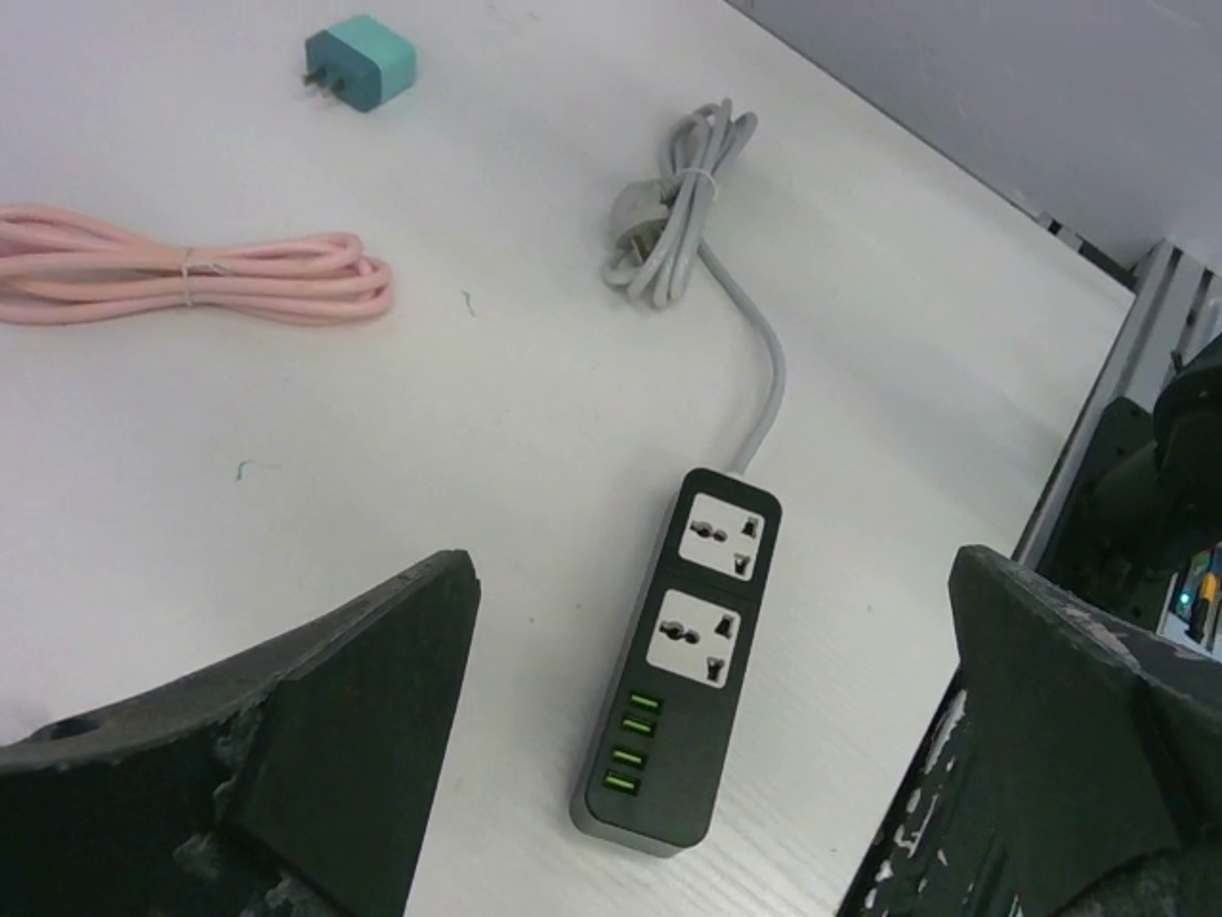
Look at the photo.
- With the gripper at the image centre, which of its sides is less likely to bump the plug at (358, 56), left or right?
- right
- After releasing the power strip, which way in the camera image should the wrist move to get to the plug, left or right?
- left
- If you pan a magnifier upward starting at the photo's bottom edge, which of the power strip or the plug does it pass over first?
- the power strip
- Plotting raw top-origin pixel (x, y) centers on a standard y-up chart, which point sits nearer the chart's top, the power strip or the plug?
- the power strip
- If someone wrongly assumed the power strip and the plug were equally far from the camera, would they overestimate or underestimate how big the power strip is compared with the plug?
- overestimate
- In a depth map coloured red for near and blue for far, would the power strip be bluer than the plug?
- no
